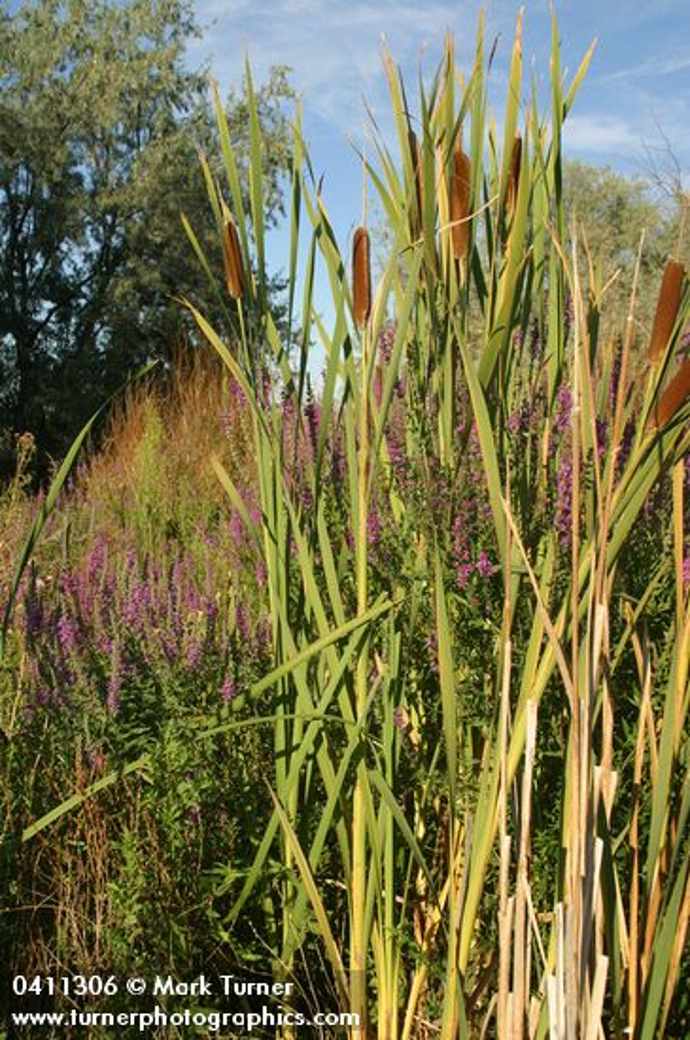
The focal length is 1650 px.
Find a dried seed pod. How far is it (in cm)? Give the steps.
Pixel: (460, 201)
Edges: (460, 144), (460, 258)
Size in pixels = 258 - 144 = 114 px
Physical size: about 18.2 cm
Distance = focal length * physical size / size in pixels = 1650 * 18.2 / 114 = 263.4 cm
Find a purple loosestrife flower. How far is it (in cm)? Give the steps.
Pixel: (564, 502)
Edges: (564, 545), (566, 458)
Size in pixels = sqrt((566 - 564)^2 + (545 - 458)^2) = 87 px
Physical size: about 14.8 cm
Distance = focal length * physical size / size in pixels = 1650 * 14.8 / 87 = 280.7 cm
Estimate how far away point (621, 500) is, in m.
2.48
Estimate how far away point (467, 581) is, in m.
2.78
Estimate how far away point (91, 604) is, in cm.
392.2
